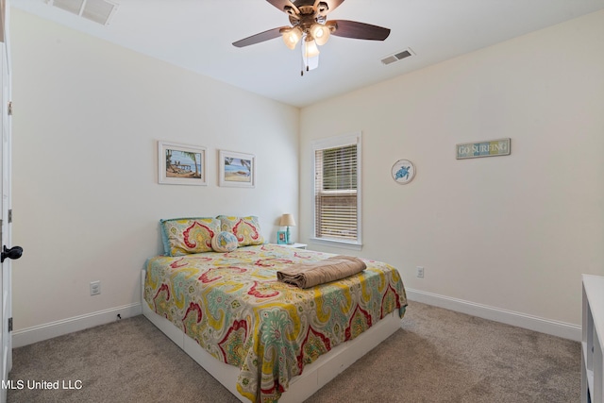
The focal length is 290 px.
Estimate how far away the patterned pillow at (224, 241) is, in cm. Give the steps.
Opposite edges: (211, 241), (238, 241)
True span: about 30.7 cm
Apparent span = 238 - 211 = 27 px
Distance = focal length * true span / apparent span = 290 * 30.7 / 27 = 329.7 cm
